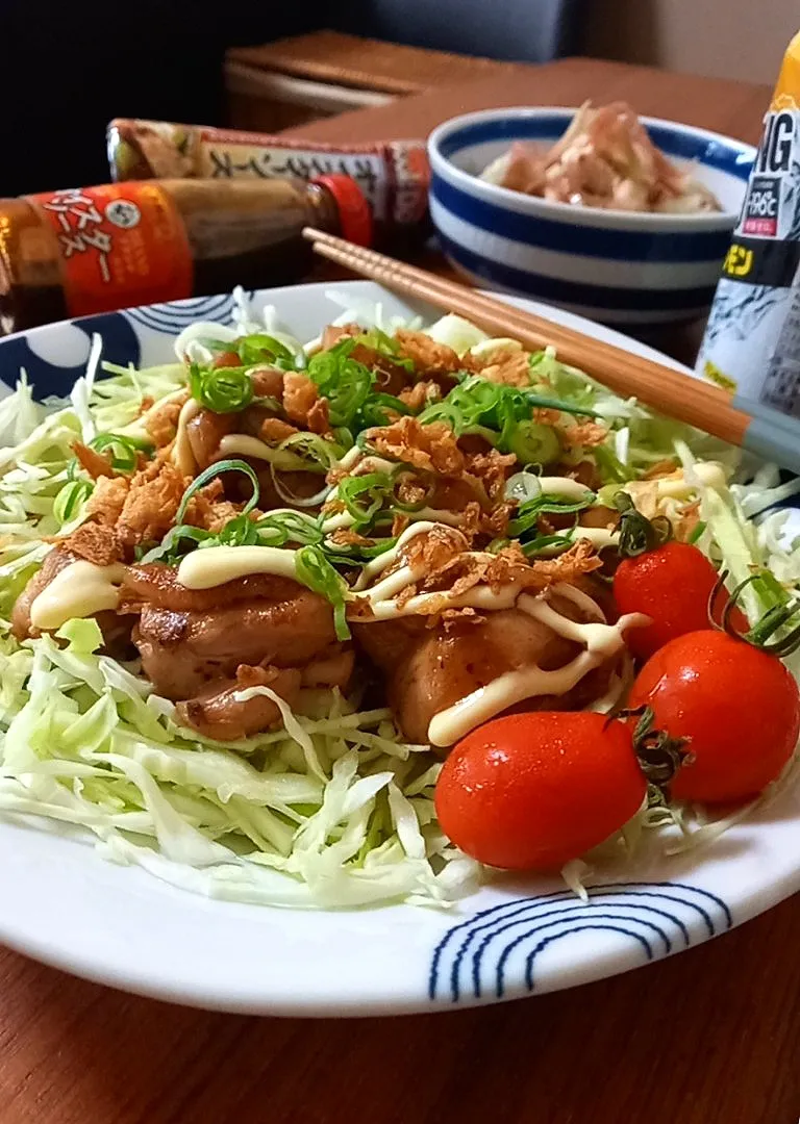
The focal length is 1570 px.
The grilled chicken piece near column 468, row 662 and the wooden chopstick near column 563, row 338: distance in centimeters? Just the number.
15.1
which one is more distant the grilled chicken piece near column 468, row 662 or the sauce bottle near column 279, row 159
sauce bottle
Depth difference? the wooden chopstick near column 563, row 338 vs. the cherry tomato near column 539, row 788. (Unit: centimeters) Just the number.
15.3
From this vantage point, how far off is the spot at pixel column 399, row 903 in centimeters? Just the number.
33.6
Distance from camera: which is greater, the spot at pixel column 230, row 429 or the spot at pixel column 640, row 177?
spot at pixel column 640, row 177
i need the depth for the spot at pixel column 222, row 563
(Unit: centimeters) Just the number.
37.5
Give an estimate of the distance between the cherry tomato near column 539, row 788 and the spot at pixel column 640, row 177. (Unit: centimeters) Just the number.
30.0
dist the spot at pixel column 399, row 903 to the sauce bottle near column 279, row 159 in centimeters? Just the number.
35.3
